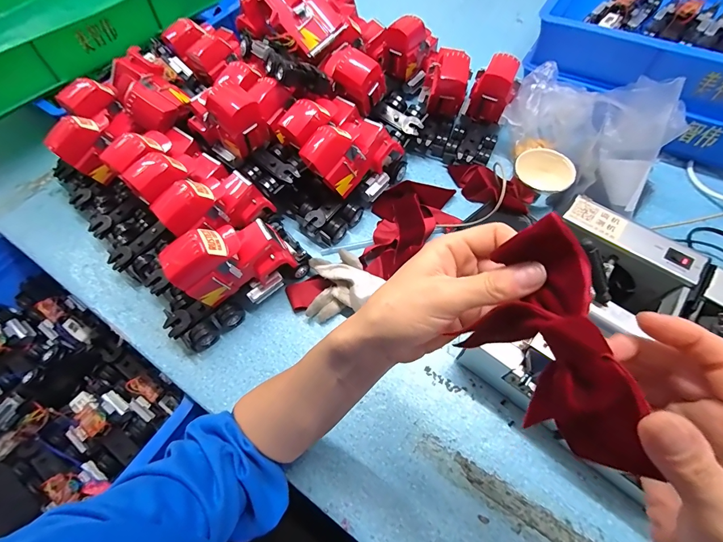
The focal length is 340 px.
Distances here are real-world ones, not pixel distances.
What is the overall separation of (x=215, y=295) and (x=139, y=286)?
16.2 cm

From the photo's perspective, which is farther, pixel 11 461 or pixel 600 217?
pixel 11 461

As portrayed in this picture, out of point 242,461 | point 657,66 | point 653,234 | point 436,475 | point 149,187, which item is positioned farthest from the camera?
point 657,66

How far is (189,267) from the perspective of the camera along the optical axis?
369 millimetres

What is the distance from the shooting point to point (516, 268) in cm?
19.1

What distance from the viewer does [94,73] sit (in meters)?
0.623

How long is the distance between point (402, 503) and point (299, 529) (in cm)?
15.6

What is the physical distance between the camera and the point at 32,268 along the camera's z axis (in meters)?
0.619

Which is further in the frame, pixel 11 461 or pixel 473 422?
pixel 11 461

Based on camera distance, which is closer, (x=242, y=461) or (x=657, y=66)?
(x=242, y=461)

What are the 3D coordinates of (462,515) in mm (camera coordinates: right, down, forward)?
(102, 247, 348)

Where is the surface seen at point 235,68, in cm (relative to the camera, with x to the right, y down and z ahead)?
(-19.4, -31.2, 53.2)

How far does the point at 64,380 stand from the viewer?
21.29 inches

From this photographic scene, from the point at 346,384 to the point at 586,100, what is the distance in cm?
50.3

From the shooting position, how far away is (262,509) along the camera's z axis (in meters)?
0.301

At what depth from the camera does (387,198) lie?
0.536 m

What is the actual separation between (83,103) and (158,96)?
11.4cm

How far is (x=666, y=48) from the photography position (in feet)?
1.500

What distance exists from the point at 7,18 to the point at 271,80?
66.3 cm

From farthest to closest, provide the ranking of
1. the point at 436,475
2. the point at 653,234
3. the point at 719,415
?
the point at 436,475
the point at 653,234
the point at 719,415

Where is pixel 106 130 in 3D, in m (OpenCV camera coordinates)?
(-0.377, -0.208, 0.511)

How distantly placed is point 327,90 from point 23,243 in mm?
521

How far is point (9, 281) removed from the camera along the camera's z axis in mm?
598
